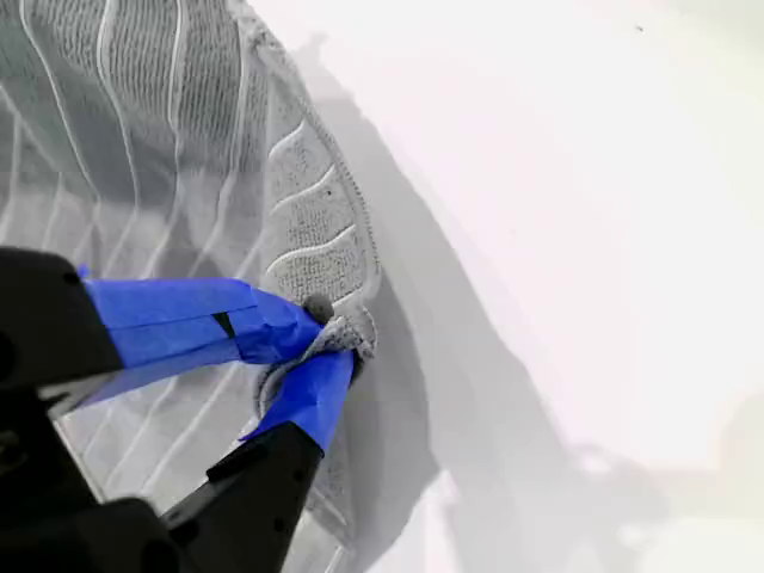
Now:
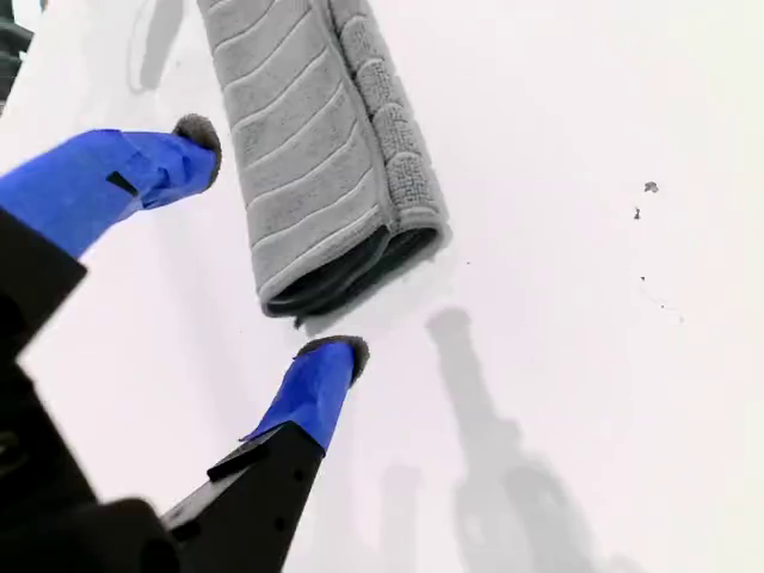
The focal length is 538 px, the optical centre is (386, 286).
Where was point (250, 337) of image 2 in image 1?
out of view
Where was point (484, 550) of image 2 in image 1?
out of view
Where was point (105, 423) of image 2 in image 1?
out of view
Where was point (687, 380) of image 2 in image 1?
out of view
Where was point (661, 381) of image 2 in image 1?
out of view
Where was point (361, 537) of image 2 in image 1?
out of view
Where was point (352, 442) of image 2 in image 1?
out of view
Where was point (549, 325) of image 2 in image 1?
out of view
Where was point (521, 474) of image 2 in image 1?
out of view
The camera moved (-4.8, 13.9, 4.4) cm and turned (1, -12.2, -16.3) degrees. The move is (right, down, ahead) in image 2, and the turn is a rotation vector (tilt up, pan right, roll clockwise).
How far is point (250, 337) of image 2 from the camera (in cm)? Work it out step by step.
In image 1: out of view, so can't triangulate
Depth ~ 29.6 cm
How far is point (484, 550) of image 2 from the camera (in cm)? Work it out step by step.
In image 1: out of view, so can't triangulate
Depth ~ 19.9 cm
